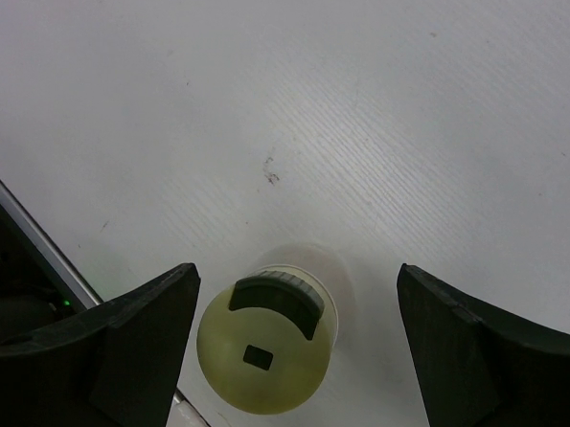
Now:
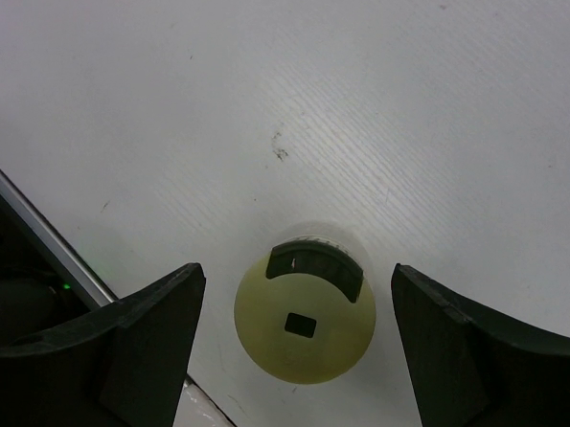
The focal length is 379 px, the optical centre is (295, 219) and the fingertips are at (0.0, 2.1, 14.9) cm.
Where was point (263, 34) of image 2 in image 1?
[258, 62]
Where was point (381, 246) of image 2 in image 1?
[366, 270]
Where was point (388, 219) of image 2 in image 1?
[376, 243]
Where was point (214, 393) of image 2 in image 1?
[204, 410]
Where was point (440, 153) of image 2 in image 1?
[429, 180]
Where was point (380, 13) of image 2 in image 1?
[372, 41]
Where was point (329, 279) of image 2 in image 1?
[288, 316]
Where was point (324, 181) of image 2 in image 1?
[313, 205]
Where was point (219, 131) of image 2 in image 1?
[214, 155]
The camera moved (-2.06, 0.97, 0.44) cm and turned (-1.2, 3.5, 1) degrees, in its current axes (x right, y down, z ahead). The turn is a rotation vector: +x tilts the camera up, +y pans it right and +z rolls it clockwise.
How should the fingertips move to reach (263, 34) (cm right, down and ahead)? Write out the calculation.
Match in image 1: (258, 62)
Lens distortion: small
Corrected for the turn = (258, 62) rotated by (1.2, -3.5, -1) degrees = (231, 52)
Parallax in x = 231 - 263 = -32 px
Pixels from centre = 231 - 295 = -64 px
Depth = (focal length · move right - pixels from centre · move ahead) / parallax = (379 · (-2.06) - (-64) · 0.44) / (-32) = (-780.74 - (-28.16)) / (-32) = -752.58 / (-32) = 23.5 cm
Right of the camera = (x - centre x) · depth / focal length = (263 - 295) · 23.5 / 379 = -2.0 cm
Down from the camera = (y - centre y) · depth / focal length = (34 - 219) · 23.5 / 379 = -11.5 cm
Offset = (right, down, depth) - fingertips = (-2.0, -11.5, 23.5) - (0.0, 2.1, 14.9) = (-2.0, -13.6, 8.6) cm
Between the fingers? no
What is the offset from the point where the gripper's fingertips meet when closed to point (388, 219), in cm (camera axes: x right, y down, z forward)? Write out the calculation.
Match in image 1: (376, 243)
Lens distortion: small
Corrected for the turn = (376, 243) rotated by (1.2, -3.5, -1) degrees = (352, 234)
Parallax in x = 352 - 388 = -36 px
Pixels from centre = 352 - 295 = 57 px
Depth = (focal length · move right - pixels from centre · move ahead) / parallax = (379 · (-2.06) - 57 · 0.44) / (-36) = (-780.74 - 25.08) / (-36) = -805.82 / (-36) = 22.4 cm
Right of the camera = (x - centre x) · depth / focal length = (388 - 295) · 22.4 / 379 = 5.5 cm
Down from the camera = (y - centre y) · depth / focal length = (219 - 219) · 22.4 / 379 = 0.0 cm
Offset = (right, down, depth) - fingertips = (5.5, 0.0, 22.4) - (0.0, 2.1, 14.9) = (5.5, -2.1, 7.5) cm
Between the fingers? no
